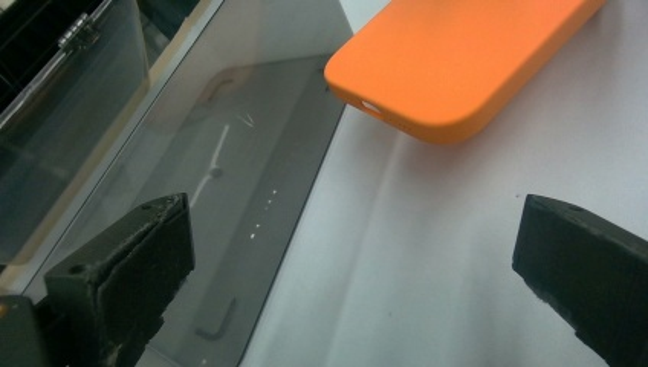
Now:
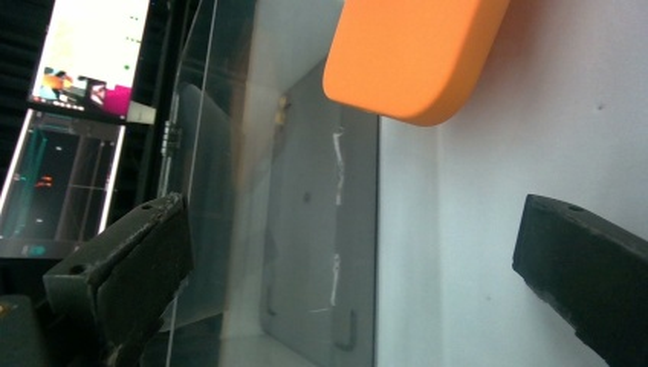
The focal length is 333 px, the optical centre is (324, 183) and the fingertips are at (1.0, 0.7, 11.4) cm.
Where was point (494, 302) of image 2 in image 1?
[394, 318]
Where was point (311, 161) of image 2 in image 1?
[237, 141]
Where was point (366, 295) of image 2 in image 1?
[258, 286]
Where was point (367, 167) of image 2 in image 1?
[305, 168]
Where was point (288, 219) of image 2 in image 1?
[180, 187]
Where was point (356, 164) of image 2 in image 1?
[294, 162]
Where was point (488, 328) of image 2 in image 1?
[382, 339]
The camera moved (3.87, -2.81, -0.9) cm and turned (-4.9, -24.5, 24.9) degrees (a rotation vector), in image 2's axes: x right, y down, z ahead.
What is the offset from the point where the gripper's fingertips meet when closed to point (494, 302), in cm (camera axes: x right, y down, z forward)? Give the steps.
Same point in image 1: (394, 318)
Lens distortion: small
Without the rotation = (394, 318) rotated by (4.9, 24.5, -24.9) degrees = (621, 230)
Disparity in x = 621 − 494 = 127 px
Pixels from centre = 621 − 324 = 297 px
Depth = (focal length × move right − pixels from centre × move ahead) / disparity = (333 × 3.87 − 297 × (-0.9)) / 127 = (1288.71 − (-267.3)) / 127 = 1556.01 / 127 = 12.3 cm
Right of the camera = (x − centre x) × depth / focal length = (494 − 324) × 12.3 / 333 = 6.3 cm
Down from the camera = (y − centre y) × depth / focal length = (302 − 183) × 12.3 / 333 = 4.4 cm
Offset = (right, down, depth) − fingertips = (6.3, 4.4, 12.3) − (1.0, 0.7, 11.4) = (5.3, 3.7, 0.9) cm
Between the fingers? no
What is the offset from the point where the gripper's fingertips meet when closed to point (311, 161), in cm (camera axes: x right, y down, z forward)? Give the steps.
Same point in image 1: (237, 141)
Lens distortion: small
Without the rotation = (237, 141) rotated by (4.9, 24.5, -24.9) degrees = (362, 123)
Disparity in x = 362 − 311 = 51 px
Pixels from centre = 362 − 324 = 38 px
Depth = (focal length × move right − pixels from centre × move ahead) / disparity = (333 × 3.87 − 38 × (-0.9)) / 51 = (1288.71 − (-34.2)) / 51 = 1322.91 / 51 = 25.9 cm
Right of the camera = (x − centre x) × depth / focal length = (311 − 324) × 25.9 / 333 = -1.0 cm
Down from the camera = (y − centre y) × depth / focal length = (161 − 183) × 25.9 / 333 = -1.7 cm
Offset = (right, down, depth) − fingertips = (-1.0, -1.7, 25.9) − (1.0, 0.7, 11.4) = (-2.0, -2.4, 14.5) cm
Between the fingers? no
